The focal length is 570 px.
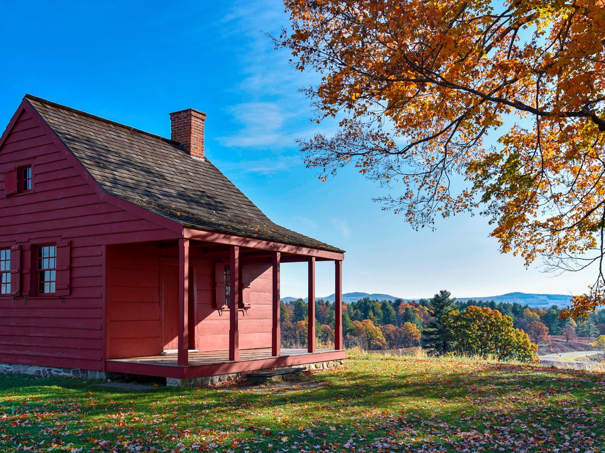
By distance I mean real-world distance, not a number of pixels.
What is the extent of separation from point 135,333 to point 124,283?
115cm

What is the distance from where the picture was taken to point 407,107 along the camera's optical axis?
39.8 feet

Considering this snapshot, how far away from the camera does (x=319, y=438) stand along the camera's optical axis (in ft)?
23.4

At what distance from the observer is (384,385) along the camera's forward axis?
11544 millimetres

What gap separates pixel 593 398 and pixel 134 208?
29.9 feet

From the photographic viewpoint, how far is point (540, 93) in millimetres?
11714

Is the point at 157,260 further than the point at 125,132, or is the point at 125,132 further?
the point at 125,132

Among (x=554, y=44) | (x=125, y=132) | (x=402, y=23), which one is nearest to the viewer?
(x=402, y=23)

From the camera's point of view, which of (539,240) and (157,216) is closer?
(157,216)

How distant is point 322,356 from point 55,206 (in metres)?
7.20

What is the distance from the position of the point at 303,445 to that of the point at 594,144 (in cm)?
921

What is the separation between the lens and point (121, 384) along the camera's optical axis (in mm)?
10905

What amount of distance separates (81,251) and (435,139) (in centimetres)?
821

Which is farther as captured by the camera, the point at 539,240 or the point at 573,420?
the point at 539,240

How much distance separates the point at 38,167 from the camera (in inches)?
519

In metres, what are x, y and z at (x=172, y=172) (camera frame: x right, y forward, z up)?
(-3.49, 15.13, 1.45)

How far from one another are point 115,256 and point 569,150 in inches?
366

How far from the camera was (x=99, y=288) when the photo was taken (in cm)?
1164

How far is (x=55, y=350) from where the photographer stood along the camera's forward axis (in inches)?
484

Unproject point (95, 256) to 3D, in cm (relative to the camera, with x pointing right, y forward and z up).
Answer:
(-433, 1178, -64)

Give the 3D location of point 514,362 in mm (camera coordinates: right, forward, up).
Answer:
(6907, 18615, -4433)

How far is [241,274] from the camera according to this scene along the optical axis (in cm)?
1508

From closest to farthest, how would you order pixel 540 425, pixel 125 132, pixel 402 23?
pixel 540 425 → pixel 402 23 → pixel 125 132
